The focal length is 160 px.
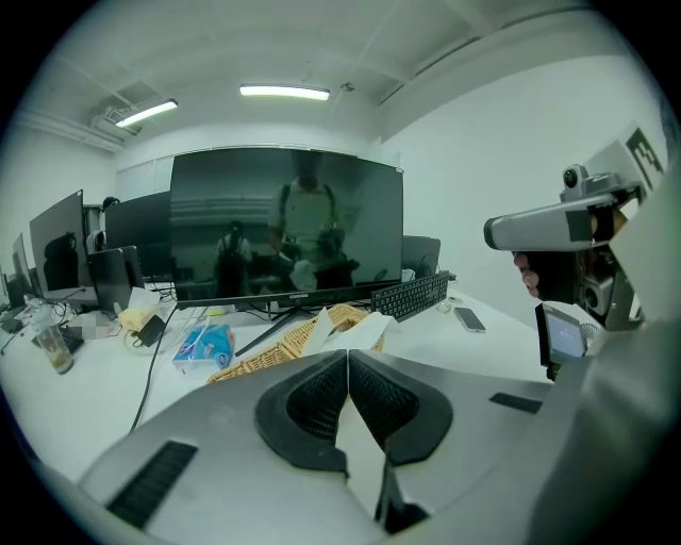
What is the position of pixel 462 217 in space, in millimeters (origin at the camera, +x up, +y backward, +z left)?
(505, -1252, -1110)

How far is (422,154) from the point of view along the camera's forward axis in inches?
62.16

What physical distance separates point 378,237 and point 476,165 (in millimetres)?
1507

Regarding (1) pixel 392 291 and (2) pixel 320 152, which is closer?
(2) pixel 320 152

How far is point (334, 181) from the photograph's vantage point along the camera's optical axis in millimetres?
364

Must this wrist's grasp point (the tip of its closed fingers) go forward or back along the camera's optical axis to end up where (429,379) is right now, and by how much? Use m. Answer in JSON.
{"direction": "back", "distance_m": 0.050}

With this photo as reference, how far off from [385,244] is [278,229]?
286 mm

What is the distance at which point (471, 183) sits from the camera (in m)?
1.105

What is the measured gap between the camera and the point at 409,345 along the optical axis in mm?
377

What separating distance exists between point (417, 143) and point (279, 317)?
7.939ft

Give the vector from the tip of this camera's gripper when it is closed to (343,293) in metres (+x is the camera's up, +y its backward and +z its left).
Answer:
(-0.004, -0.314, 0.007)

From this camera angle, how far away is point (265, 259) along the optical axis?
0.343 m

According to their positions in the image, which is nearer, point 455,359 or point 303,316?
point 455,359

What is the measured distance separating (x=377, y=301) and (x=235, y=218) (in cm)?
38.9

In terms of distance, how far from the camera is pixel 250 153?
286 millimetres

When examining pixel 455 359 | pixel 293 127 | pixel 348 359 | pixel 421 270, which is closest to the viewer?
pixel 348 359

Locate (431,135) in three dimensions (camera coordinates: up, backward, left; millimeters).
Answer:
(1601, -1404, -1038)

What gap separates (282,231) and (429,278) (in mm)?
496

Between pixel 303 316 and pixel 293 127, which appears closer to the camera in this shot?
pixel 303 316

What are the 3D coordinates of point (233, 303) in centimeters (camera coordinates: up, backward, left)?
(-7.6, -33.4, 25.9)

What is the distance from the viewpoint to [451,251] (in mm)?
1394

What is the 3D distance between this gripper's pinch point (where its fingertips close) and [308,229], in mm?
310

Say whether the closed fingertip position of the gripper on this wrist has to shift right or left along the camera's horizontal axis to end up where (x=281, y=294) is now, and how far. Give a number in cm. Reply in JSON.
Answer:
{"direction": "left", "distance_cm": 15.5}

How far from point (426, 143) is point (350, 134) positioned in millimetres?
1517

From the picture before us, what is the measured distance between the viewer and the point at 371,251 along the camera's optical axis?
0.432m

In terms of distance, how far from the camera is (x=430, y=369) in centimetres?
6.9

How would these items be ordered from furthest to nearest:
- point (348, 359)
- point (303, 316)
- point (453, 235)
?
point (453, 235) > point (303, 316) > point (348, 359)
